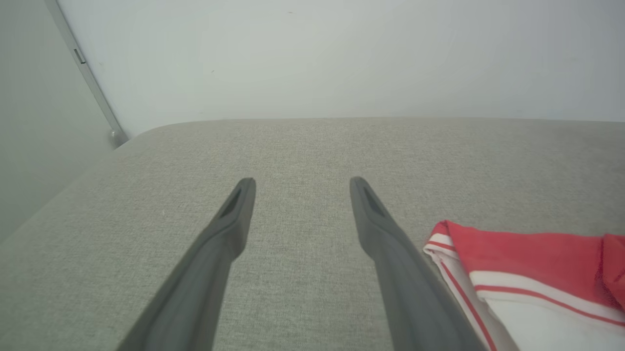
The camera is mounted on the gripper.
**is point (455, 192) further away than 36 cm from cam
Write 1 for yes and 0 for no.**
0

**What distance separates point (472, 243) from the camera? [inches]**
It's about 7.1 in away.

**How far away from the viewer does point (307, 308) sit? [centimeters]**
16.9 cm.

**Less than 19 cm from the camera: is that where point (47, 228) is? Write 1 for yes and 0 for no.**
0

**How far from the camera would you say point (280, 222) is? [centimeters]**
About 23.1 cm.

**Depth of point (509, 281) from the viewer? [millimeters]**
155 mm, roughly.

